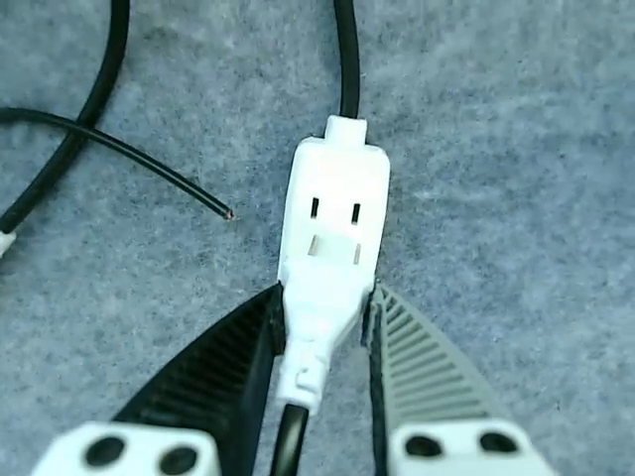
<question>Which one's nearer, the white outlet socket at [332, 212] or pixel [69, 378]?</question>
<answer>The white outlet socket at [332, 212]</answer>
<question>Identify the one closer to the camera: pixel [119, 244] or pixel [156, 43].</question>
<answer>Pixel [156, 43]</answer>
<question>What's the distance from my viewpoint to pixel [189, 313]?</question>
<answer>16.4cm</answer>
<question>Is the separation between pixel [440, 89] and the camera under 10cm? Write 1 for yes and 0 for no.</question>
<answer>0</answer>
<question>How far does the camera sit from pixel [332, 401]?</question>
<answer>17.6cm</answer>
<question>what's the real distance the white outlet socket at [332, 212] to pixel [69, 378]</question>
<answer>12.7cm</answer>
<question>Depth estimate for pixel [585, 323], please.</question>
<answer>16.2cm</answer>
